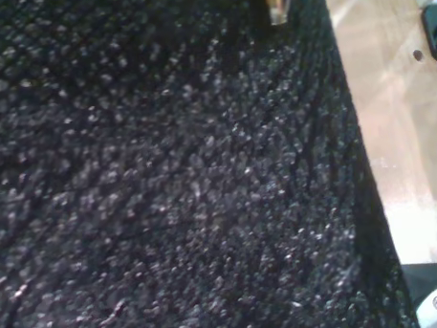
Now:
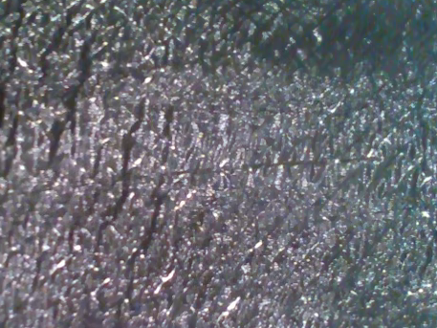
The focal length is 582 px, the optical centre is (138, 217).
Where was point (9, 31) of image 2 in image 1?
out of view
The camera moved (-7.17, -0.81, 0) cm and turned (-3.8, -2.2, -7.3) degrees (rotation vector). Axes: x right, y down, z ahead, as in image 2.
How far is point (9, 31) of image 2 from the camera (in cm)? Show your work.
In image 1: out of view, so can't triangulate
Depth by eye ~ 26.3 cm
